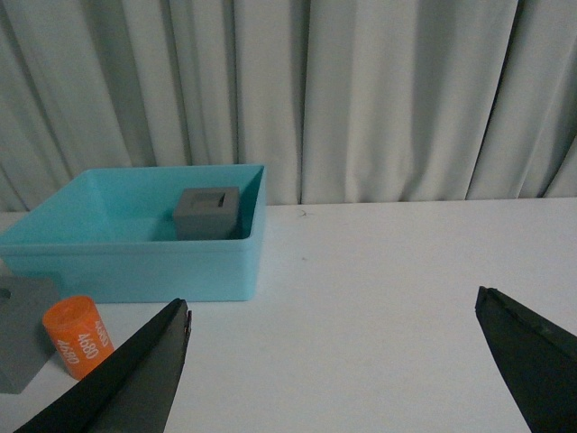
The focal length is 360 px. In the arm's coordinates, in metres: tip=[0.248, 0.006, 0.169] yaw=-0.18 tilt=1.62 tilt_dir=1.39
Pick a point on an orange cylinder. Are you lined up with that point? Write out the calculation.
Orange cylinder: pixel (73, 324)
Going straight down, the gripper lands: below the image
Error right in the image ~ -0.220 m
Error up in the image ~ 0.177 m
Image right, in the arm's axes = (cos(yaw), sin(yaw)) = (cos(-0.18), sin(-0.18)) = (0.984, -0.179)
Image up, in the arm's axes = (-sin(yaw), cos(yaw)) = (0.179, 0.984)
Move = error right * image right + error up * image up = -0.220 * (0.984, -0.179) + 0.177 * (0.179, 0.984) = (-0.185, 0.214) m
New position = tip + move = (0.248, 0.006) + (-0.185, 0.214) = (0.063, 0.220) m
Distance to move = sqrt((-0.185)**2 + 0.214**2) = 0.283 m
Lined up (within 0.02 m)? 0.283 >= 0.02, so no
